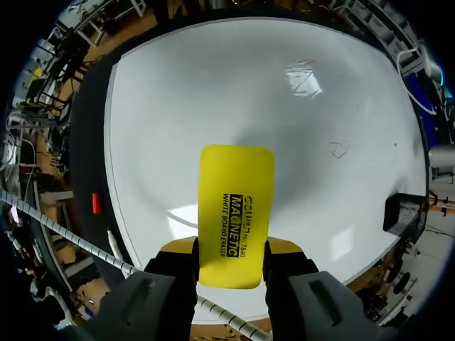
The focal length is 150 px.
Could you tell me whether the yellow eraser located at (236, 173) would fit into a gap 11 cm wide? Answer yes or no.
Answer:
Yes
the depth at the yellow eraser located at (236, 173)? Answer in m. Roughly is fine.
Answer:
Approximately 0.09 m
